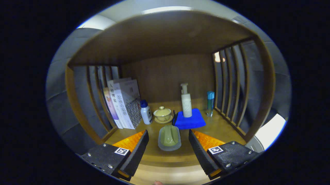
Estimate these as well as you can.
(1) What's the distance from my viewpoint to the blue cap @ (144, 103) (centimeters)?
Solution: Estimated at 36.4 centimeters.
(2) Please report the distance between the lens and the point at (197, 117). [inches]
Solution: 14.2 inches, roughly.
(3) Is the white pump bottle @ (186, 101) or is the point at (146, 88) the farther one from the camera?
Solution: The farther one is the point at (146, 88).
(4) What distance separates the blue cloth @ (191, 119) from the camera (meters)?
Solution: It's roughly 0.356 meters from the lens.
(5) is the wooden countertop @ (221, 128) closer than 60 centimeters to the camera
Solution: yes
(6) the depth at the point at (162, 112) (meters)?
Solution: 0.370 meters or so.
